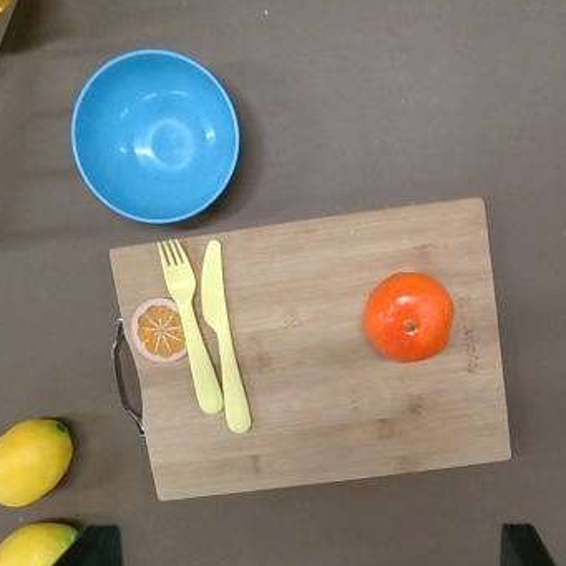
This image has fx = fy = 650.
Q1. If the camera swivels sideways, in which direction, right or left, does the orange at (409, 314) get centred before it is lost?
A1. Right

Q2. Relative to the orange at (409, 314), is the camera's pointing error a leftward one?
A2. Yes

